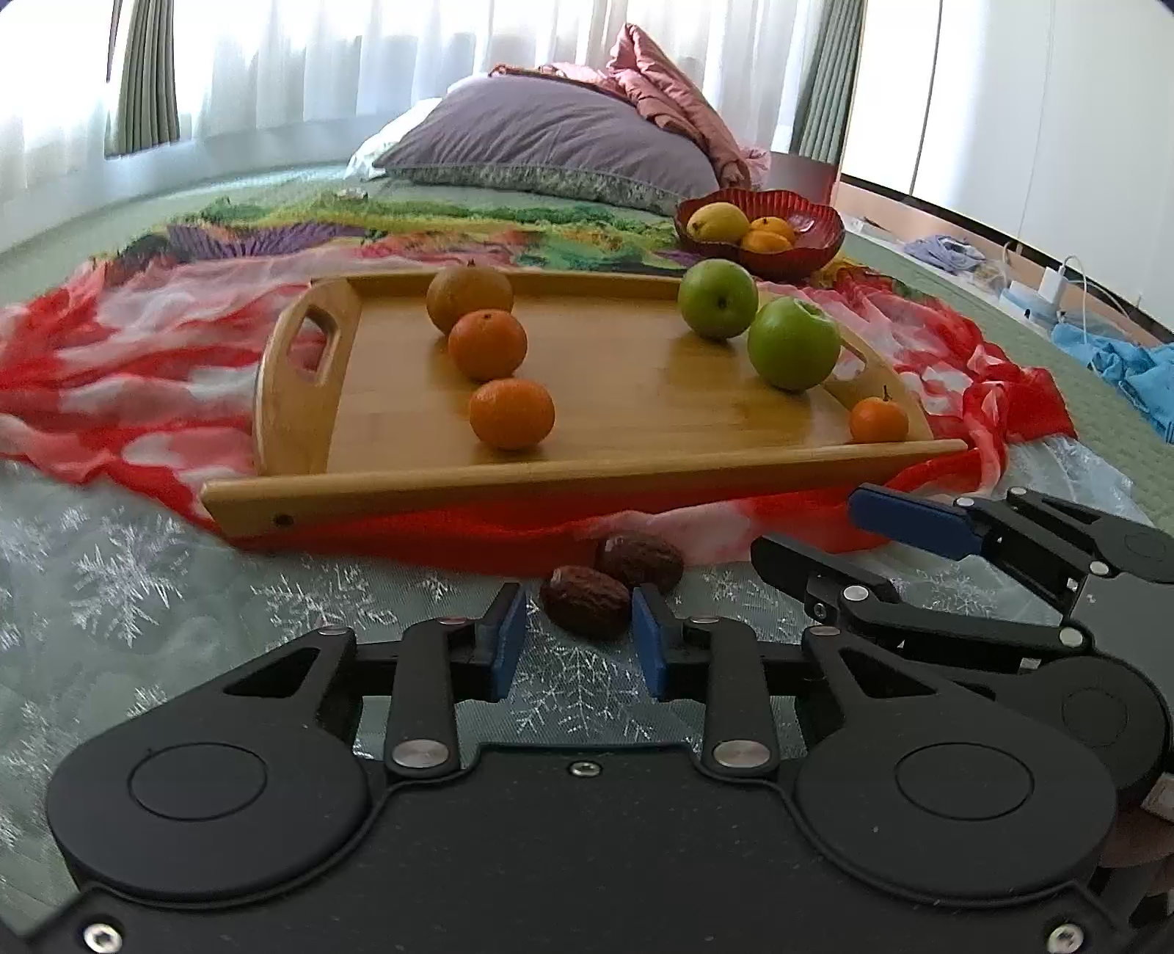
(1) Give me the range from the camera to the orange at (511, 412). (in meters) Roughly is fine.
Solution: Roughly 0.22 m from the viewpoint.
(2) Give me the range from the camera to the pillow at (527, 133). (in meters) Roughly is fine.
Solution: Roughly 0.87 m from the viewpoint.
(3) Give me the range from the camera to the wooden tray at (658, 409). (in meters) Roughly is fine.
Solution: Roughly 0.28 m from the viewpoint.
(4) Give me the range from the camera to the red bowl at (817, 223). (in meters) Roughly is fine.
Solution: Roughly 0.61 m from the viewpoint.
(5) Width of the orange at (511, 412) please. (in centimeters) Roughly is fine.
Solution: Best guess: 4 cm.
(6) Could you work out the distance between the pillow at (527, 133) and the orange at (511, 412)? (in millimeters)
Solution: About 878 mm apart.
